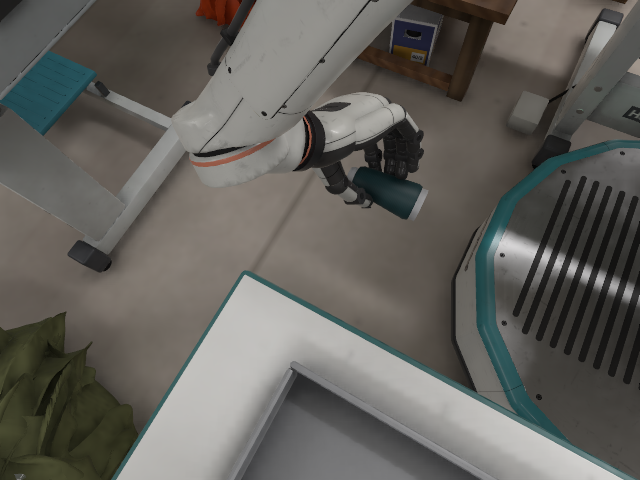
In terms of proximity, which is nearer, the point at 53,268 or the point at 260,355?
the point at 260,355

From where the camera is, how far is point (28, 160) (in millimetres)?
704

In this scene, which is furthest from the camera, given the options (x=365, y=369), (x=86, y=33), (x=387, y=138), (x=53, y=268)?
(x=86, y=33)

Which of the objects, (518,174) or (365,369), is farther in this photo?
(518,174)

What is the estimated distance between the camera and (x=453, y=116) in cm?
110.4

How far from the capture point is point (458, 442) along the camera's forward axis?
157 mm

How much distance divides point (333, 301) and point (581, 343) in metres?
0.489

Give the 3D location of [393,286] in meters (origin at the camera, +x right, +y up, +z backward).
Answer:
(0.171, -0.108, -0.951)

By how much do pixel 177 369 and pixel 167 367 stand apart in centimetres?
2.4

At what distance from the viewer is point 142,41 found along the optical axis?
4.208 feet

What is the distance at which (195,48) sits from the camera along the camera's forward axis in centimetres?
125.7

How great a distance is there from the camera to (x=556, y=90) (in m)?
1.111

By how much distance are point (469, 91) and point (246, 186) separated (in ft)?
2.186

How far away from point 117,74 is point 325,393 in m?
1.364

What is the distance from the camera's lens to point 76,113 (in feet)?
3.934

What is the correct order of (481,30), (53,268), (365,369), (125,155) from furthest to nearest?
1. (125,155)
2. (53,268)
3. (481,30)
4. (365,369)

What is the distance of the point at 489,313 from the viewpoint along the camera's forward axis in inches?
26.05

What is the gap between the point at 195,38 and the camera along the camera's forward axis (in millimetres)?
1271

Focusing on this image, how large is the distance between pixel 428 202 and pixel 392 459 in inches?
36.10

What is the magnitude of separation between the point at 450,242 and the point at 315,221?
13.04 inches

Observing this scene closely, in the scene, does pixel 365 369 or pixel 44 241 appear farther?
pixel 44 241

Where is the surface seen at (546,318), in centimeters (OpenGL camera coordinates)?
(36.1, -12.5, -65.0)

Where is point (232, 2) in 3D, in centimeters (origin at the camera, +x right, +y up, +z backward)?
(-25.9, 70.4, -121.1)
